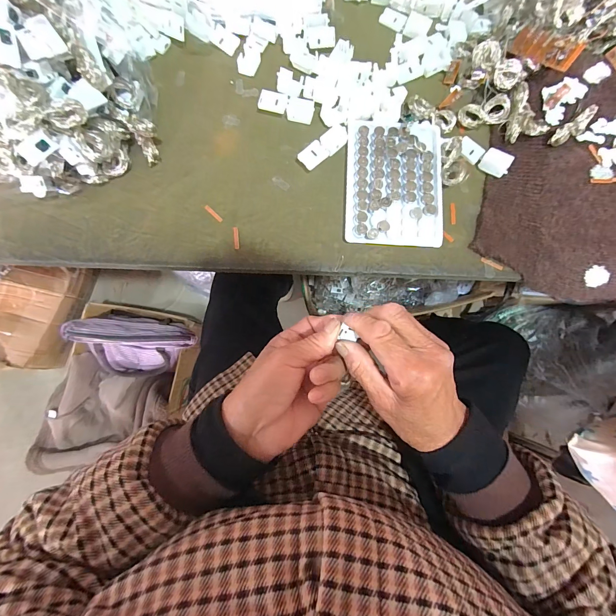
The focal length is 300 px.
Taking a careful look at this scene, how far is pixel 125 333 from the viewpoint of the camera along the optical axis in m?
0.728

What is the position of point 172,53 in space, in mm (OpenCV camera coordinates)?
(-145, -271, 323)

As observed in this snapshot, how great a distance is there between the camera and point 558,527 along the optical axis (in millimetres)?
230

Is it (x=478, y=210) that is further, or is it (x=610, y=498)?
(x=610, y=498)

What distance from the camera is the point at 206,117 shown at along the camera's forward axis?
1.028 feet

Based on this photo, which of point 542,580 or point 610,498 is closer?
point 542,580

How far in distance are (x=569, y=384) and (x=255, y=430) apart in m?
0.887

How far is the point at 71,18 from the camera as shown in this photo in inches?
9.86

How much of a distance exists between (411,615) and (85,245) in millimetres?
367

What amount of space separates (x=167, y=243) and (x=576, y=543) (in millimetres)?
410

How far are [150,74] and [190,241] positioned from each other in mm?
187

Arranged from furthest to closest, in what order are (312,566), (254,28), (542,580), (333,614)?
(254,28) > (542,580) > (312,566) > (333,614)

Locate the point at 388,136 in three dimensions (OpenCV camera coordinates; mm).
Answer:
(81, -172, 306)

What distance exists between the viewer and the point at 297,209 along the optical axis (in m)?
0.303

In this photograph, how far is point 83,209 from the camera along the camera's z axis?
0.980 ft

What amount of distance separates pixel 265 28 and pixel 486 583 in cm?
51.4

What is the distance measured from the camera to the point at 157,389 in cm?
81.8

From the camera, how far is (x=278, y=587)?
0.167 metres

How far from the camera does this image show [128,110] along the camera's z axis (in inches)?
11.84

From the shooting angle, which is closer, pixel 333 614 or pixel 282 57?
pixel 333 614

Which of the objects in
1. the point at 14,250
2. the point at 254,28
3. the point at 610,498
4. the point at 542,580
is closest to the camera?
the point at 542,580

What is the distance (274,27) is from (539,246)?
0.353m

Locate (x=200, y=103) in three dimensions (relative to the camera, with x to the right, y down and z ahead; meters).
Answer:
(-0.112, -0.213, 0.316)
